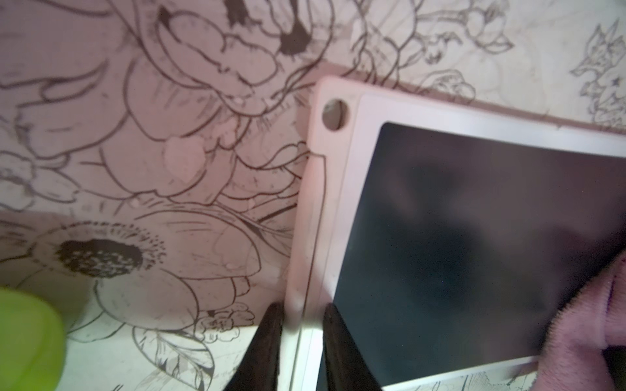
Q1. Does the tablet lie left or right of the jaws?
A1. right

